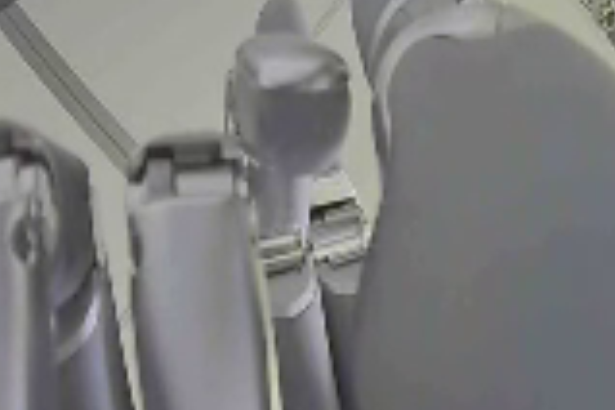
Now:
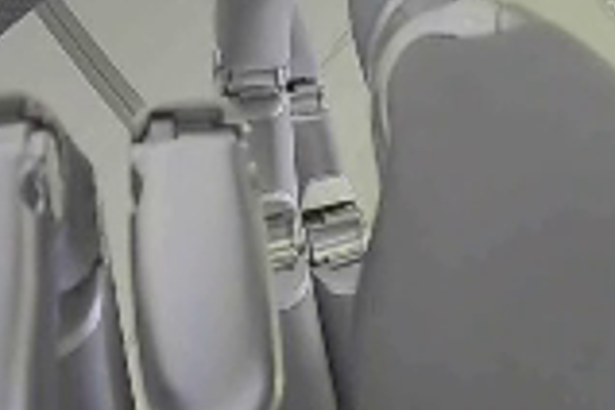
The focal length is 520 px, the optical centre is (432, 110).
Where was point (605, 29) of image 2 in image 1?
[580, 22]
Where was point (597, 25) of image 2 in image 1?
[574, 19]
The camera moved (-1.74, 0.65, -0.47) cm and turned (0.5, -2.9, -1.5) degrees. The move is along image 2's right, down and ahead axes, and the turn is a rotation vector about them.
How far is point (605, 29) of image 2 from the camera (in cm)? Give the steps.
Same point in image 1: (580, 22)
Lens distortion: too large to triangulate
Estimated depth ≈ 132.0 cm
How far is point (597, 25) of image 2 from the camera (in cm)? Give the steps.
Same point in image 1: (574, 19)
Lens distortion: too large to triangulate
Estimated depth ≈ 131.7 cm
